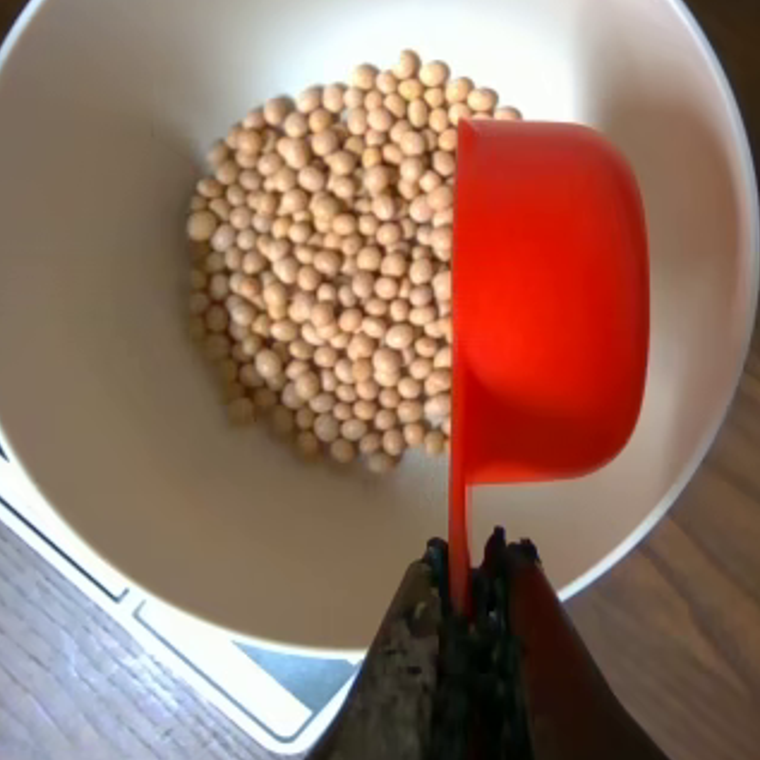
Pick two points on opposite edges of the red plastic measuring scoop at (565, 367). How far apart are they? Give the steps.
True span: about 2.4 cm
Edges: (453, 366), (643, 369)
Span in the image = sqrt((643 - 453)^2 + (369 - 366)^2) = 190 px
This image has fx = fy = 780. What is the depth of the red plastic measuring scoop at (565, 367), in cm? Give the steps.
Depth = focal length * true span / span in the image = 780 * 2.4 / 190 = 9.9 cm
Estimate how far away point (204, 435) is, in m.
0.21
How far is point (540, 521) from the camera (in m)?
0.18
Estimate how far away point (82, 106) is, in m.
0.18
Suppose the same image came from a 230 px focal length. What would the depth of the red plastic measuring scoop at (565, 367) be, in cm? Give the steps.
Depth = focal length * true span / span in the image = 230 * 2.4 / 190 = 2.9 cm
